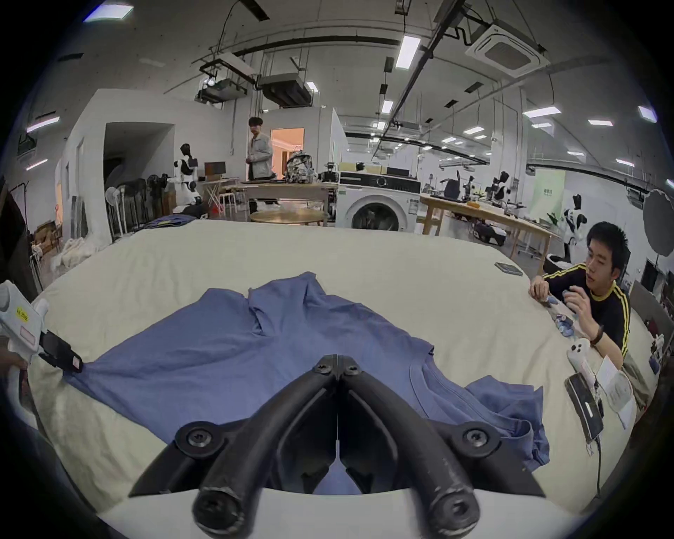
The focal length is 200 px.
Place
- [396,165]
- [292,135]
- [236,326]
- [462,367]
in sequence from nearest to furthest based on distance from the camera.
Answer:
[462,367] → [236,326] → [292,135] → [396,165]

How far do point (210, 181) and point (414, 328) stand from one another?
5535 millimetres

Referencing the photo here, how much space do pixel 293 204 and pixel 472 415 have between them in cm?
210.7

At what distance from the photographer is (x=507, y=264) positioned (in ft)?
2.204

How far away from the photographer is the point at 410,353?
25.7 cm

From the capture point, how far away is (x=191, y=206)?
291.0 centimetres

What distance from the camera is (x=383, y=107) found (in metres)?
5.202

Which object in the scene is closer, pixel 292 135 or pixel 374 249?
pixel 374 249

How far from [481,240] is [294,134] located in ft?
20.122

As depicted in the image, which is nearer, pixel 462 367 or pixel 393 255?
pixel 462 367

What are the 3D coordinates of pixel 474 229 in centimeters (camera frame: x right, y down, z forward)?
(302.0, -88.7, 365.2)

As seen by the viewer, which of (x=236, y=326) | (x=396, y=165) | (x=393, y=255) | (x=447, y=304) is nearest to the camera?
(x=236, y=326)

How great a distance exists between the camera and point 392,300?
41.9 cm

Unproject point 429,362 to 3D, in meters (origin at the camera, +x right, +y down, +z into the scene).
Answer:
(0.129, 0.129, 0.239)

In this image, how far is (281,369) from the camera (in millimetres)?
250

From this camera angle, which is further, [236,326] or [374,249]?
[374,249]

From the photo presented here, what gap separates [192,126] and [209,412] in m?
6.118

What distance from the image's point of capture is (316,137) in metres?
5.291

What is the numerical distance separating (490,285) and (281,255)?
2.182ft

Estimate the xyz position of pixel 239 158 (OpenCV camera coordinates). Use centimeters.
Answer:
(-291.8, -335.2, 494.7)

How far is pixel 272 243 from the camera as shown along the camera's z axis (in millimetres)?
694

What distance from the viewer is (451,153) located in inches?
250.22

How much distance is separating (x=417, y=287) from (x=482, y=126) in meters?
8.367
